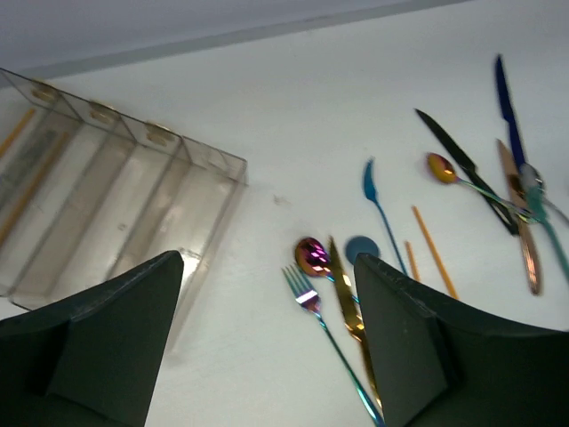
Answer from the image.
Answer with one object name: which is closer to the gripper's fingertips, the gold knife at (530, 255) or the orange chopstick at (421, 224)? orange chopstick
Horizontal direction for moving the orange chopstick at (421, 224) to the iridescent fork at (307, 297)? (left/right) left
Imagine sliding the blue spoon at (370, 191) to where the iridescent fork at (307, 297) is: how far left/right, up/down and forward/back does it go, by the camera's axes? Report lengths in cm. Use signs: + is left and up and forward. [8.6, -12.4, -5.6]
